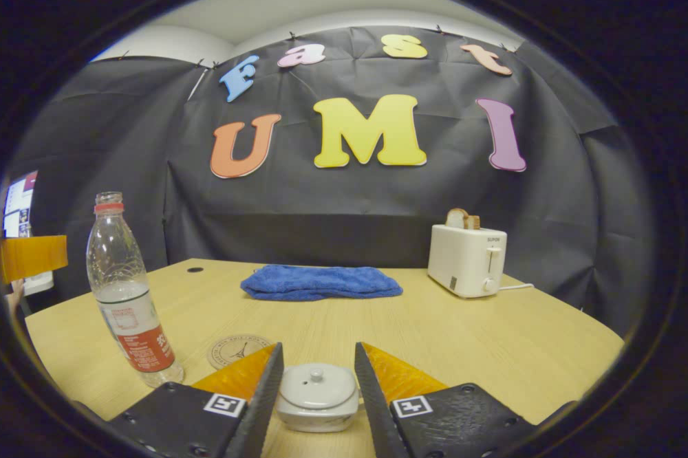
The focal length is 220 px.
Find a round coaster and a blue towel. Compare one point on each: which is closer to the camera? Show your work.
Round coaster: pixel (234, 346), depth ≈ 24.8 cm
Blue towel: pixel (280, 282), depth ≈ 45.3 cm
Comparison: 24.8 < 45.3
Answer: round coaster
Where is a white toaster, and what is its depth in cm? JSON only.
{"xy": [466, 255], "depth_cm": 38.6}
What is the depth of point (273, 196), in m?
0.711
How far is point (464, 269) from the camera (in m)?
0.390
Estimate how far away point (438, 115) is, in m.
0.521
